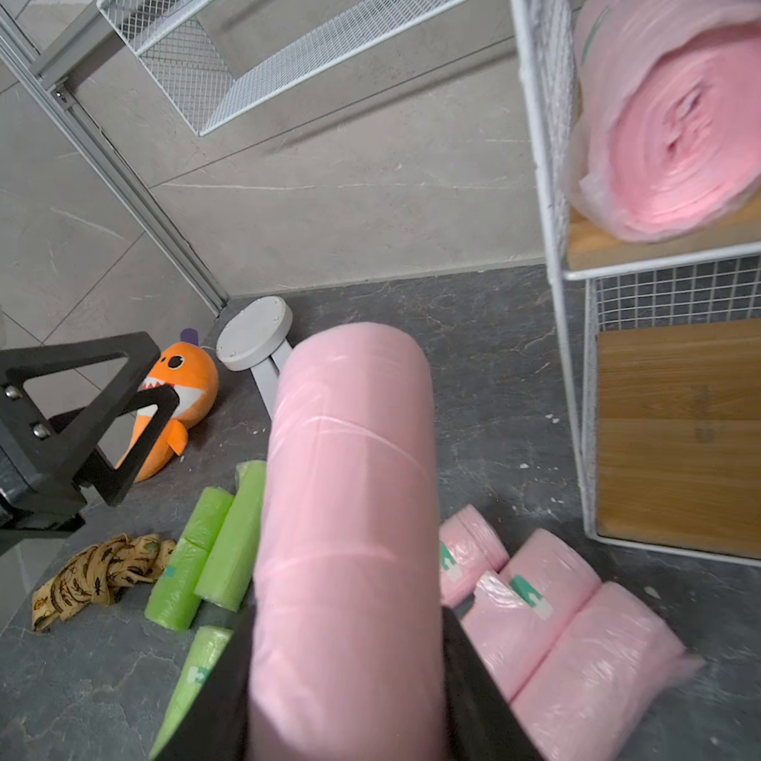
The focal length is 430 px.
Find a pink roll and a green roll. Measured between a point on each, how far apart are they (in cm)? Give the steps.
Pink roll: pixel (346, 648), depth ≈ 6.8 cm
Green roll: pixel (207, 643), depth ≈ 37.0 cm
Gap in the image plane ≈ 21.4 cm
Depth gap = 37.0 − 6.8 = 30.2 cm
Straight-line distance = √(gap in the image plane² + depth gap²) = √(21.4² + 30.2²) = 37.0 cm
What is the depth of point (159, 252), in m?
0.828
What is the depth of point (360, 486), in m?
0.090
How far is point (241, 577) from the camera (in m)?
0.415
